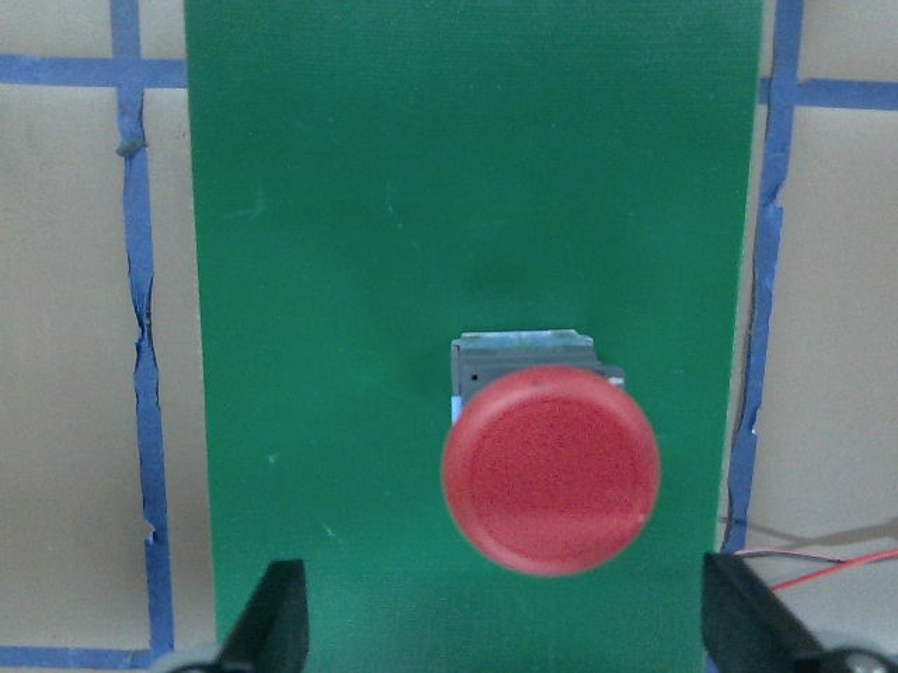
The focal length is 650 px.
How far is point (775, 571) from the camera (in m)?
0.271
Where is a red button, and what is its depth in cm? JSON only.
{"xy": [553, 473], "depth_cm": 13.7}
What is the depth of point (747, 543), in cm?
27.0
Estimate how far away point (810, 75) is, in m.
0.237
